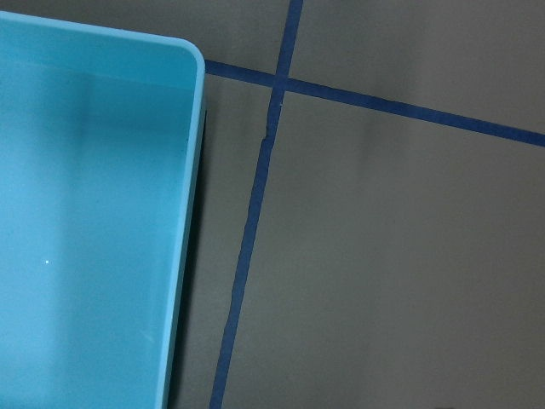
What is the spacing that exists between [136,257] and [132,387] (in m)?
0.112

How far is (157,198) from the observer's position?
319 millimetres

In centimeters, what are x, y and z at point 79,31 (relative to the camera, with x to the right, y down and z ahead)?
(-10.2, -9.1, 20.7)

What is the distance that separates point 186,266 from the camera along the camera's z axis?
327mm

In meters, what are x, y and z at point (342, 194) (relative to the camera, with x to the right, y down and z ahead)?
(0.058, -0.007, 0.329)

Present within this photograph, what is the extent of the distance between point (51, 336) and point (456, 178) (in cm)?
36.3

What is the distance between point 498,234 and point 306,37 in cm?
23.5

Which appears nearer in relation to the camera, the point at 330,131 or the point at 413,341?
the point at 330,131

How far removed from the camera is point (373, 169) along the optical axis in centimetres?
32.9

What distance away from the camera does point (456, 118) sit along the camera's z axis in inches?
12.96

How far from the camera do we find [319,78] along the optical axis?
31.9cm

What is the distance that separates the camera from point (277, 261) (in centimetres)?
33.2

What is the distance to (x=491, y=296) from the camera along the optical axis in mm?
347

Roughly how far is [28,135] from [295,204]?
219mm

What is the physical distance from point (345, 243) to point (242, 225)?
88 mm

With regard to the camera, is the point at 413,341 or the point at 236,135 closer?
the point at 236,135

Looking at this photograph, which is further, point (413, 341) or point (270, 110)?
point (413, 341)

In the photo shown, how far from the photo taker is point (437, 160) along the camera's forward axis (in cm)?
33.1

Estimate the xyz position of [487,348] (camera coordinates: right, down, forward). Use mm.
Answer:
(192, 130, 352)

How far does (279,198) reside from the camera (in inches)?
12.85

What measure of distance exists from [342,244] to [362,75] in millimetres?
140
